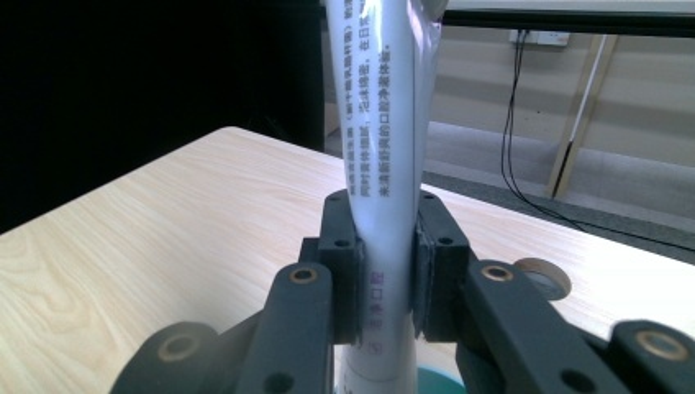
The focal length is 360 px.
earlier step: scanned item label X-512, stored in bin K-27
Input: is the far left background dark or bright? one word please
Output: dark
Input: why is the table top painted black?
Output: it isn't black, the table top is a light wood colour.
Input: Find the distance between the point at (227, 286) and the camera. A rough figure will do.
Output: 34 centimetres
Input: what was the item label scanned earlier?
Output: the item label scanned earlier was X-512.
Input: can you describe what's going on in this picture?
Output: a black two-fingered gripper is holding a white tube with chinese text printed on it, upright over a light wood table. something teal is partly visible below the tube. behind the table there are dark cables, a pale wall and a grey floor.
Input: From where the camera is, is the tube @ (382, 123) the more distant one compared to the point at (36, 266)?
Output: no
